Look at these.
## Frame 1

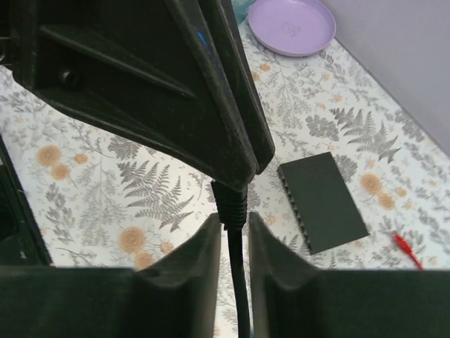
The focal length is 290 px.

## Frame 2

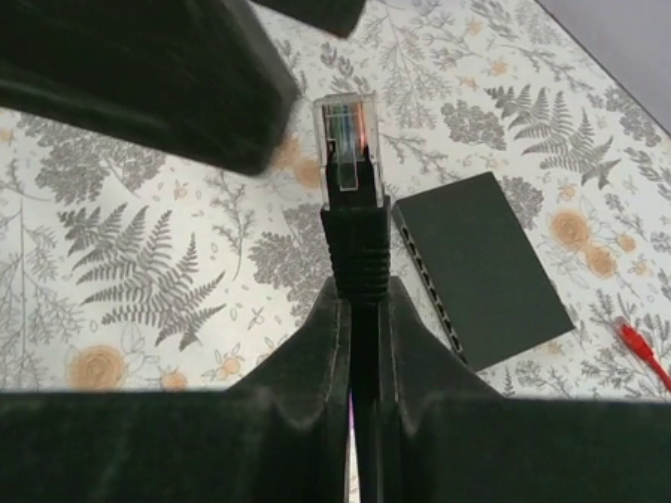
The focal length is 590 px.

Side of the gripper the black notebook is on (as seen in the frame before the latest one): right
